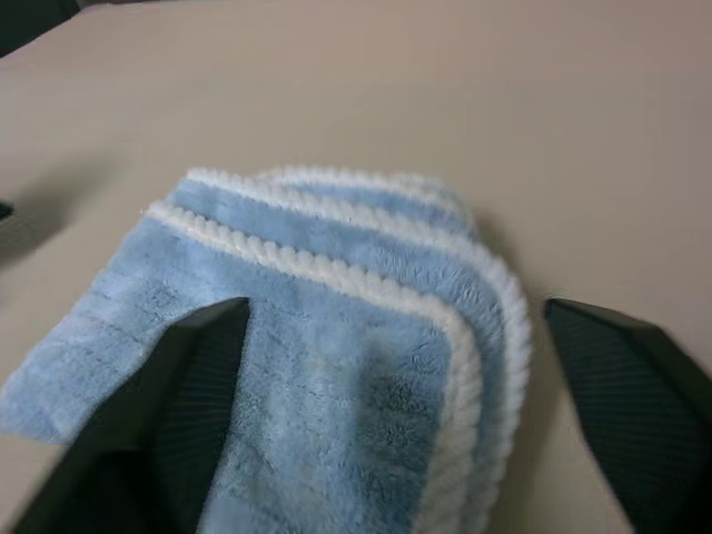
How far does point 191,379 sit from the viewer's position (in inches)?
2.69

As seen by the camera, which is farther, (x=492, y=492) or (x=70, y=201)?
(x=70, y=201)

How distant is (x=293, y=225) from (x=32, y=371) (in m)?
0.11

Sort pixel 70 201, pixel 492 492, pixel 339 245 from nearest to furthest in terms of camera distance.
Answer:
pixel 492 492
pixel 339 245
pixel 70 201

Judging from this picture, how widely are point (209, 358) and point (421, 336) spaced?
63mm

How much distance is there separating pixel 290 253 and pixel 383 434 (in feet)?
0.22

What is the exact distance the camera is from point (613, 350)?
0.248ft

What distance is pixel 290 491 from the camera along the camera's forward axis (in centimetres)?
10.9

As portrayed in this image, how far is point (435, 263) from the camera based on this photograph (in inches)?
5.18

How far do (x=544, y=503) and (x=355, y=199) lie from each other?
0.11 metres

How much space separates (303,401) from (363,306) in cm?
3.2

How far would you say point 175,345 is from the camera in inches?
2.82

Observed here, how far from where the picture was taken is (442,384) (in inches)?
4.44

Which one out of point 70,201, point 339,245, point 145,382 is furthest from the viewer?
point 70,201

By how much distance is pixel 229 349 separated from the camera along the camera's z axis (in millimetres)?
87

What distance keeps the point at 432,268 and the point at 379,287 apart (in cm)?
1.7

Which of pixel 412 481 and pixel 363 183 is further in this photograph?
pixel 363 183

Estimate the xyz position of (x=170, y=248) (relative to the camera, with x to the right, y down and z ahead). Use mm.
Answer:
(-70, -7, 171)

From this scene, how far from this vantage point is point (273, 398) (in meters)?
0.13

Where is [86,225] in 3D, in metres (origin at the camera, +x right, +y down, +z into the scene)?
(-0.144, -0.023, 0.237)

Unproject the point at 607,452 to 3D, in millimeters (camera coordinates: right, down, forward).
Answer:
(47, 34, 78)

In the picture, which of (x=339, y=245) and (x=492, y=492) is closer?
(x=492, y=492)

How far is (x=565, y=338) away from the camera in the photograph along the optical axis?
0.09m
